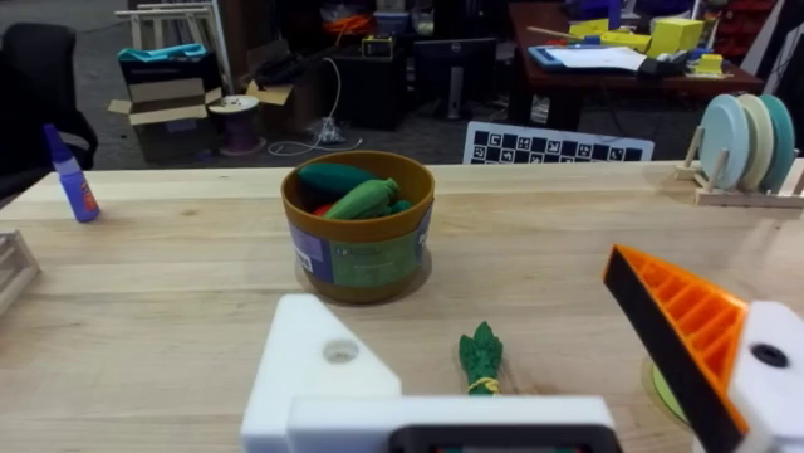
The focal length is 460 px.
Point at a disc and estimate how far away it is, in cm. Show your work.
Position in the image: (724, 121)
Endpoints: (723, 95), (723, 189)
Size in pixels = 189 - 95 = 94 px
Physical size ≈ 11.3 cm
Distance from the camera = focal length × physical size / size in pixels = 460 × 11.3 / 94 = 55.3 cm
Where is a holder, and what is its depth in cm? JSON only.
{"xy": [710, 196], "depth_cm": 56.6}
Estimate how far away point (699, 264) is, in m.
0.472
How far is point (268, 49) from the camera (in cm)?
359.5
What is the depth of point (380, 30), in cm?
379.1
